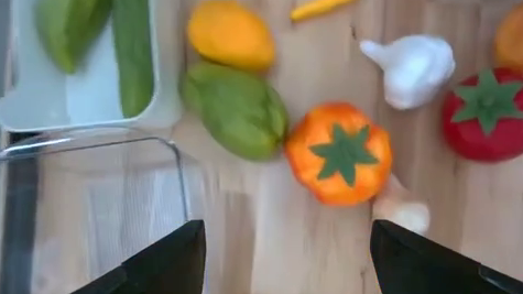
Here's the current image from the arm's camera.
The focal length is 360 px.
Q1. My fingers vs the red tomato: how far apart, left to right? Answer in metres.
A1. Right by 0.150 metres

Q2. Find the distance between the red tomato and the camera. Answer in metres.
A2. 0.239 metres

